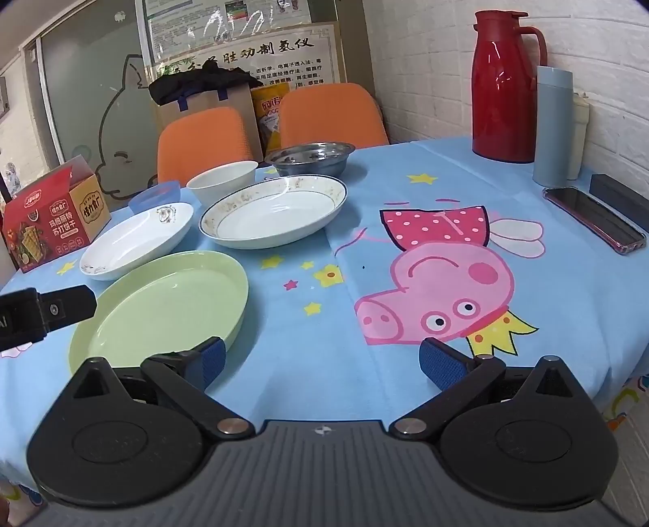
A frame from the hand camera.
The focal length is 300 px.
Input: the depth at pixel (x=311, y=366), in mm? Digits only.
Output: 176
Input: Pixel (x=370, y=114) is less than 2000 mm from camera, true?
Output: Yes
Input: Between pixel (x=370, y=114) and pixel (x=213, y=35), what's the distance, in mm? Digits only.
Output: 846
